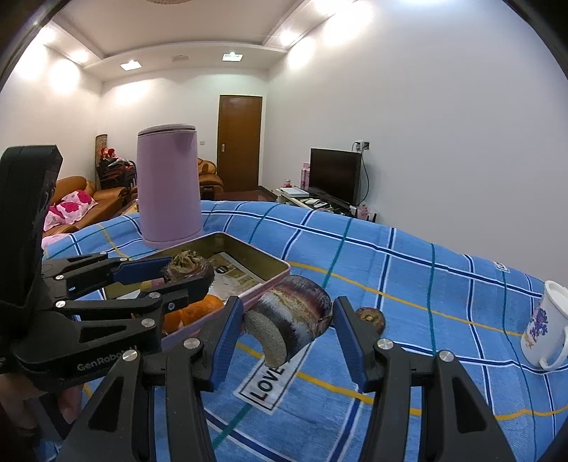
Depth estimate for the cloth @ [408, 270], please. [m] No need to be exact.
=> From where the picture was taken, the cloth @ [408, 270] is about 0.29 m away.
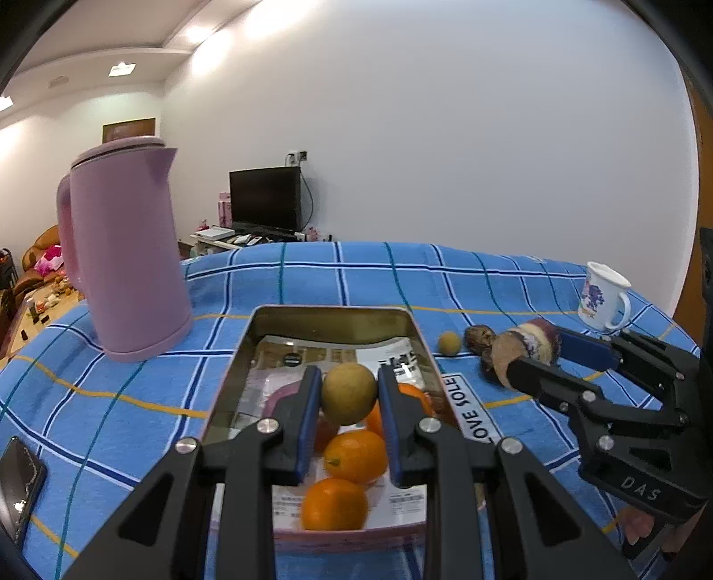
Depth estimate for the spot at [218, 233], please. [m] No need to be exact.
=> From where the picture was taken, the spot at [218, 233] is about 1.97 m away.
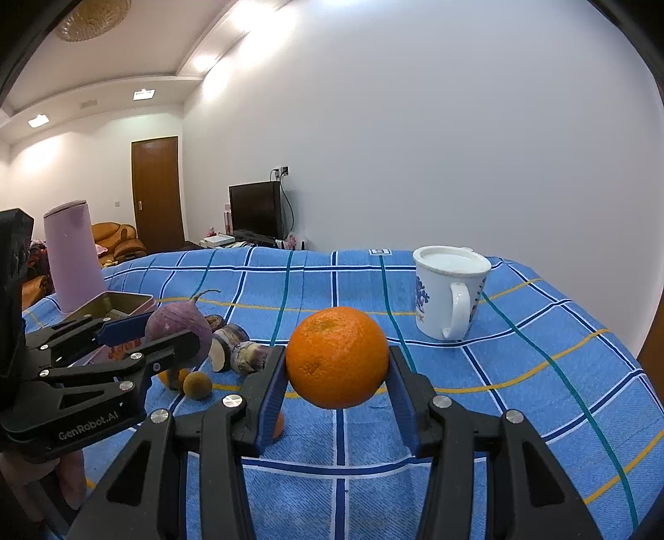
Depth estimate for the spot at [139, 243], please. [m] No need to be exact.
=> From where the picture was taken, the spot at [139, 243] is about 2.71 m away.
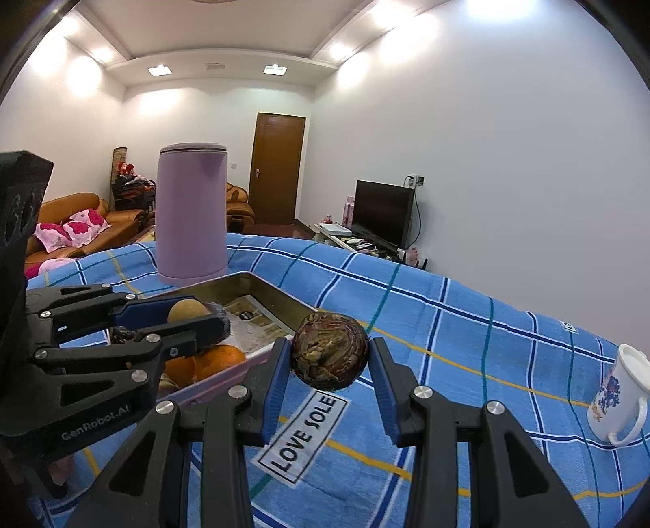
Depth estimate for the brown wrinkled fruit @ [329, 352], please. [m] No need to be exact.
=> From where the picture was taken, the brown wrinkled fruit @ [329, 352] is about 0.11 m away.
